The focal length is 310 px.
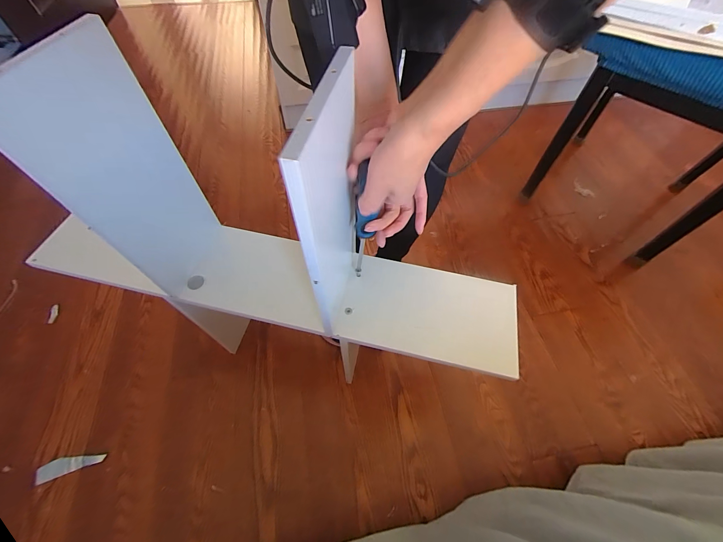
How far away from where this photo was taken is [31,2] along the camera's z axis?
119.4 cm

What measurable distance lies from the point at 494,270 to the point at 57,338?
44.52 inches

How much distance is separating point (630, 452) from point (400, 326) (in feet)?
1.753

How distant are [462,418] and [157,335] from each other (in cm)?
74.8

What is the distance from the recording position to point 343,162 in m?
0.310

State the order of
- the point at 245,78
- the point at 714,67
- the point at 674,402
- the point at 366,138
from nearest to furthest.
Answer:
the point at 366,138 → the point at 714,67 → the point at 674,402 → the point at 245,78

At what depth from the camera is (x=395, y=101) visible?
0.325m

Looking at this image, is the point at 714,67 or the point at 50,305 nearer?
the point at 714,67

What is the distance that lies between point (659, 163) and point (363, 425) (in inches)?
51.31

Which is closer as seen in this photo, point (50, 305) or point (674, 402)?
point (674, 402)

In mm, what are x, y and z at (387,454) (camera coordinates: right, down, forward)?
(53, 370, 621)

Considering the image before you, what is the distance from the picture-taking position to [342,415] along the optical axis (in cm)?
66.8

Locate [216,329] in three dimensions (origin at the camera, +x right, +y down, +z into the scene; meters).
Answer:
(-0.295, 0.119, 0.625)

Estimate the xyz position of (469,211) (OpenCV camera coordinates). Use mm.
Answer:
(338, -187, 962)

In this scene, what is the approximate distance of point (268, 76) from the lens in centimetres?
130.8

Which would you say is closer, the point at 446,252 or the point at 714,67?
the point at 714,67

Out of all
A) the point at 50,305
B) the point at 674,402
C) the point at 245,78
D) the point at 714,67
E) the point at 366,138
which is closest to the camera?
the point at 366,138

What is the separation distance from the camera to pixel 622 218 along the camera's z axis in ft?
3.207

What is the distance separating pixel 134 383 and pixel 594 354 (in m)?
1.054

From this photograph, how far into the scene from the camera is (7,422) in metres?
0.620

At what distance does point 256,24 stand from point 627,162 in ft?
5.838

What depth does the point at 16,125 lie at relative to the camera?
25.0cm

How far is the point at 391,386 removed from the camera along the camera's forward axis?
2.261 feet
